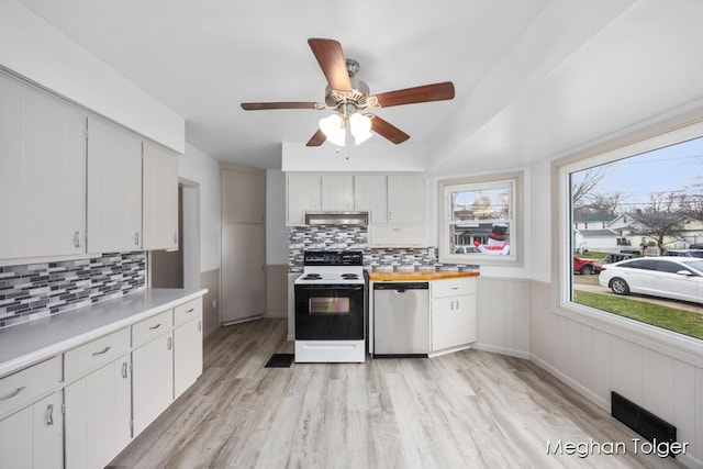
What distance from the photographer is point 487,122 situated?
6.32 ft

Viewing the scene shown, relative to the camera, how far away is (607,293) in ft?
7.72

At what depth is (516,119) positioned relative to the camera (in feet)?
6.15

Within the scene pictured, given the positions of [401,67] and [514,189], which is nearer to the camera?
[401,67]

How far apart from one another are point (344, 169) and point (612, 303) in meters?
2.85

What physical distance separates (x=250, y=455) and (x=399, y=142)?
2.35 m

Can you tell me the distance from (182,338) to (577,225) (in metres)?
3.60

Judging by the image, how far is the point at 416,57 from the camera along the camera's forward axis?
1725 mm

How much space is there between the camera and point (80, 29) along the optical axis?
151 centimetres

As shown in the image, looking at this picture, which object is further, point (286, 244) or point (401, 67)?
point (286, 244)

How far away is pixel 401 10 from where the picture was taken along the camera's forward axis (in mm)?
1359

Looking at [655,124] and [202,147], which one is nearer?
[655,124]

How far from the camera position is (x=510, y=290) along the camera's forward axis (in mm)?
3238

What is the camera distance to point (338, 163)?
3.44 m

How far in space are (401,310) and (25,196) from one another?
9.61 ft

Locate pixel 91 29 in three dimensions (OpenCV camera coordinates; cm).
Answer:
(-141, -111, 151)

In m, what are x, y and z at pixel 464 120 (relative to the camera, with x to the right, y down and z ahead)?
(0.92, -0.94, 2.30)

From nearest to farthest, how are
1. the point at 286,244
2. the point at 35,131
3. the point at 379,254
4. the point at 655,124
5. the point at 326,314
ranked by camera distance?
1. the point at 35,131
2. the point at 655,124
3. the point at 326,314
4. the point at 379,254
5. the point at 286,244

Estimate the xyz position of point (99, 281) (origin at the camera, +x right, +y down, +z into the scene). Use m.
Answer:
(-1.89, 0.35, 2.10)

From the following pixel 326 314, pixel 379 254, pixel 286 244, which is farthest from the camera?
pixel 286 244

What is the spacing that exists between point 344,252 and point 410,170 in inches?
51.8

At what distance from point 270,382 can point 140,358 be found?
118 centimetres

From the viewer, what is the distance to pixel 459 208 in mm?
3629
